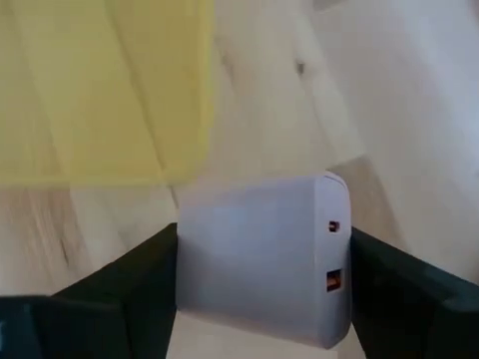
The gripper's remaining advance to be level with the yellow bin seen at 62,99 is 0.058 metres.
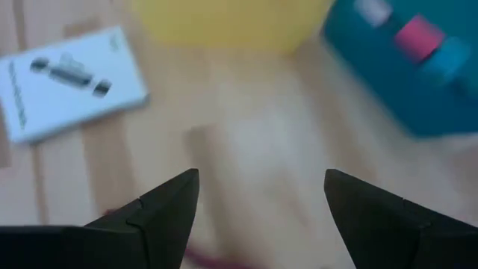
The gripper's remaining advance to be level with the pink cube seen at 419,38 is 0.177 metres.
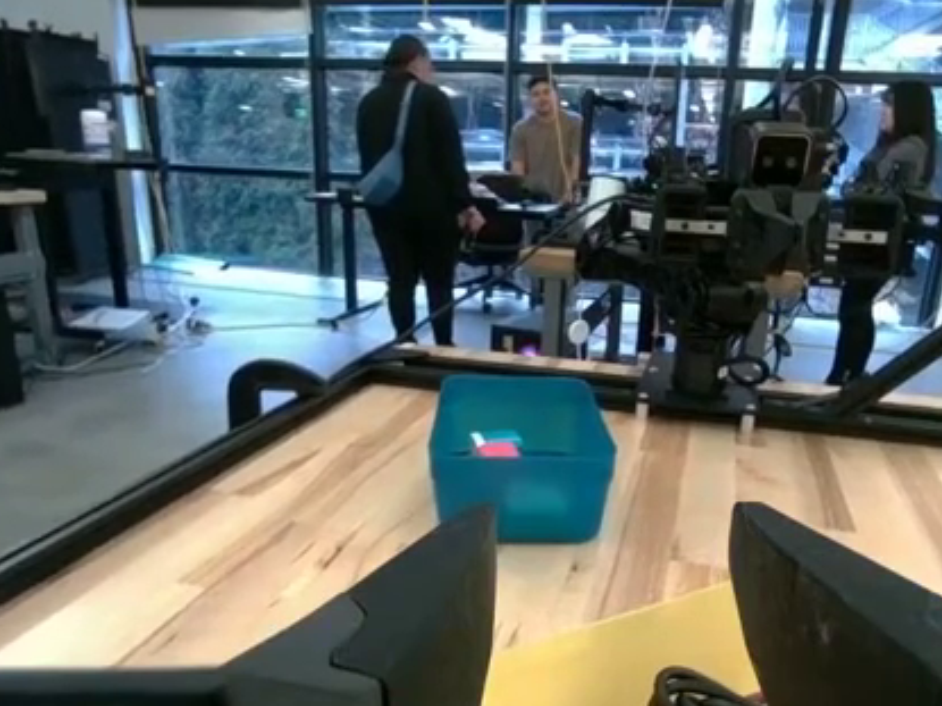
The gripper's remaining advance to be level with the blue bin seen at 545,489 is 0.350 metres.
